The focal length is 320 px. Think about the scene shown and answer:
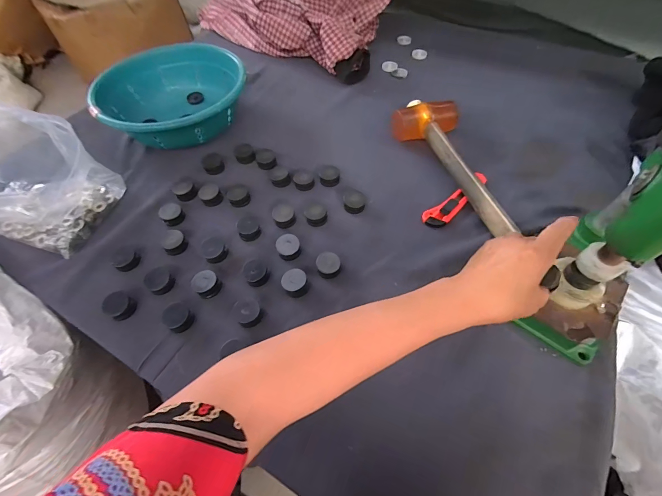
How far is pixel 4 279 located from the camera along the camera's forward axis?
43.8 centimetres

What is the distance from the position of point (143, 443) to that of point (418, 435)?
10.19 inches

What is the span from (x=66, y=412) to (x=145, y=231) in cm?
29.9

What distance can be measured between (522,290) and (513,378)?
0.13 m

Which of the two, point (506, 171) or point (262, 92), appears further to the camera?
point (262, 92)

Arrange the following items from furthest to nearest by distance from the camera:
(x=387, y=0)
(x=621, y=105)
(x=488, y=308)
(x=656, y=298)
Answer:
(x=387, y=0) > (x=621, y=105) > (x=656, y=298) > (x=488, y=308)

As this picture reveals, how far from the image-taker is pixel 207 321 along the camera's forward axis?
1.329ft

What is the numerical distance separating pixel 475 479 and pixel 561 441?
0.329 ft

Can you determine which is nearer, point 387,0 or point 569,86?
point 569,86

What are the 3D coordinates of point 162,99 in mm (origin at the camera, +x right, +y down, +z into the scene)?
(-351, -308, 668)

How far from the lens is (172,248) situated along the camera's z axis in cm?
44.9

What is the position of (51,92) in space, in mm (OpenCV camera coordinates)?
(-1530, -855, 1761)

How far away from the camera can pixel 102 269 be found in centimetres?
43.9

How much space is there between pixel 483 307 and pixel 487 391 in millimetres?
130

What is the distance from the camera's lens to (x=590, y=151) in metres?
0.55

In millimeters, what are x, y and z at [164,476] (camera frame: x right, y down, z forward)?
(-93, 127, 178)

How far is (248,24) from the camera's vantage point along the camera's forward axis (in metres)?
0.79

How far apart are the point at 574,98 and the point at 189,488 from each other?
2.691 feet

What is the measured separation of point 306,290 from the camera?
1.396 ft

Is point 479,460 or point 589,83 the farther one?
point 589,83

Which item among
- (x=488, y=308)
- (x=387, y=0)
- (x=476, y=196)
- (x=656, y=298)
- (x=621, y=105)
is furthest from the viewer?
(x=387, y=0)

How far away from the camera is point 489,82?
66.9cm

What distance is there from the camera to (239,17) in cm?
80.7
